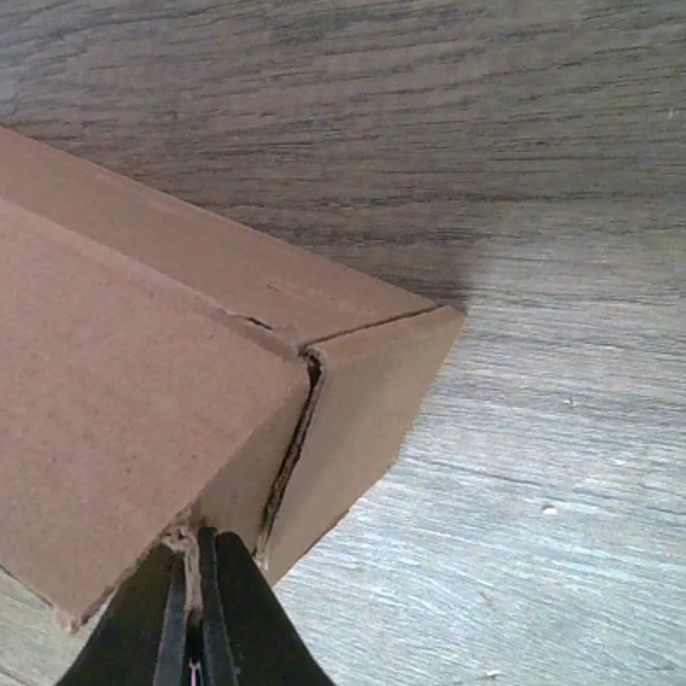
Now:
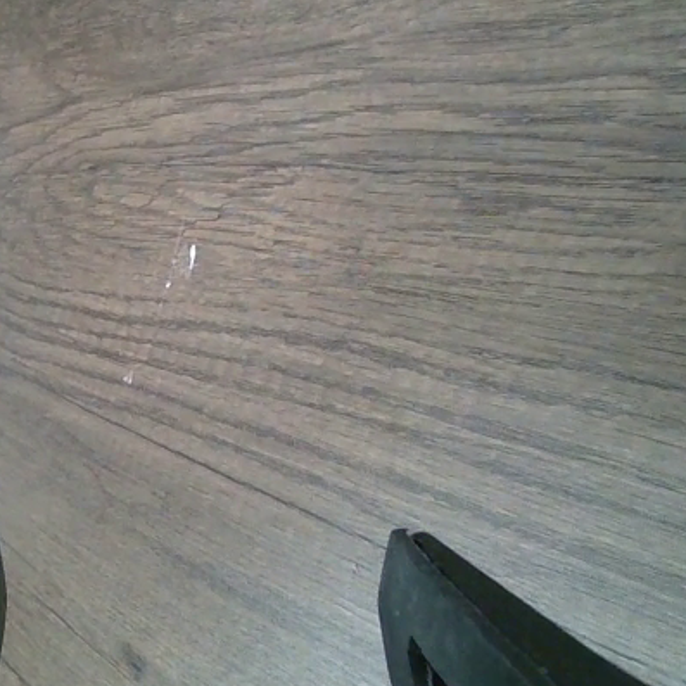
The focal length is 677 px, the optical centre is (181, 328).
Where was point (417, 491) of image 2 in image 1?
hidden
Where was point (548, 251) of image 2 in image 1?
[376, 72]
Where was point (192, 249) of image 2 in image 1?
out of view
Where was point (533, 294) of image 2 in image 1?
[369, 125]
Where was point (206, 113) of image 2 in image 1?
out of view
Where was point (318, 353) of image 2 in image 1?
hidden
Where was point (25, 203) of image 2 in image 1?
out of view
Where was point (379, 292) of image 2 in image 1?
[208, 159]
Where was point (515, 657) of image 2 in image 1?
on the gripper
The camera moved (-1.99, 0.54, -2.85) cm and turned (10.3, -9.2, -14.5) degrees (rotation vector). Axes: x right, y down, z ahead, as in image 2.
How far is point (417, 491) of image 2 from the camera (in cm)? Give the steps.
Match in image 1: hidden, so can't triangulate
Depth by eye ≈ 21.4 cm
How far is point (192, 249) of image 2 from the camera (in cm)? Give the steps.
Match in image 1: out of view, so can't triangulate
Depth by eye ≈ 29.8 cm
